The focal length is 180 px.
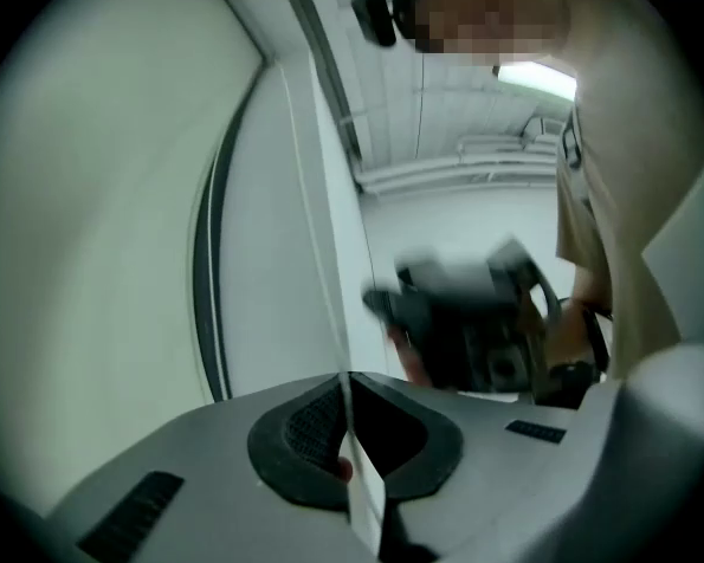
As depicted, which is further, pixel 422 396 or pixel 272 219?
pixel 272 219

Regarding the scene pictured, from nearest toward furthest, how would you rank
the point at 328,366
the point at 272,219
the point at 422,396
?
the point at 422,396 → the point at 328,366 → the point at 272,219

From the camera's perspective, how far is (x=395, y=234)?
1.919 m

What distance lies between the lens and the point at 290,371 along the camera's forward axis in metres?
0.246

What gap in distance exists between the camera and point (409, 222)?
6.310 ft

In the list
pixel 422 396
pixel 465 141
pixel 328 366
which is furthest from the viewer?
pixel 465 141

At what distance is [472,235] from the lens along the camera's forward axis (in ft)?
5.885

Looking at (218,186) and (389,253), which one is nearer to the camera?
(218,186)

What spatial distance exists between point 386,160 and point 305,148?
5.605 ft

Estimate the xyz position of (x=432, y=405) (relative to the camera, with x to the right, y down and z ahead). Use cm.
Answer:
(3.6, 5.5, 6.6)

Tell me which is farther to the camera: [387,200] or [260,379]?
[387,200]

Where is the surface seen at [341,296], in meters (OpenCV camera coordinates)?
(-0.015, 0.021, 0.248)

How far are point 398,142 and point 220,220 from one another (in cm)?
178.1

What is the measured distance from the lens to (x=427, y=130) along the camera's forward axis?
128.0 cm

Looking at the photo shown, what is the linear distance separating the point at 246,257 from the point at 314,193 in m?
0.166

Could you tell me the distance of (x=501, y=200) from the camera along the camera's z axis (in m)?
1.764

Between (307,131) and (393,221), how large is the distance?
1.741 metres

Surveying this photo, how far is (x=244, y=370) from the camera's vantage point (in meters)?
0.263

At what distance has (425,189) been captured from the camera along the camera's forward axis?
5.751 feet

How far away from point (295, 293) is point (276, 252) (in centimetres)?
8.0

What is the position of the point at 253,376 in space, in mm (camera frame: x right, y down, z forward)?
(-166, 161, 258)

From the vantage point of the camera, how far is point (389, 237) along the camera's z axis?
1.924 m

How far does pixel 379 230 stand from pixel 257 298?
1845 mm
